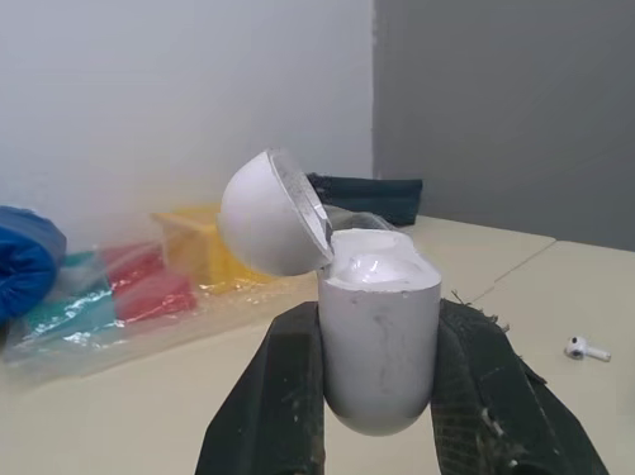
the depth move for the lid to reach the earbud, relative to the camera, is farther
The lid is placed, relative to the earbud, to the left in this shot.
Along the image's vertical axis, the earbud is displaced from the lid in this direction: down.
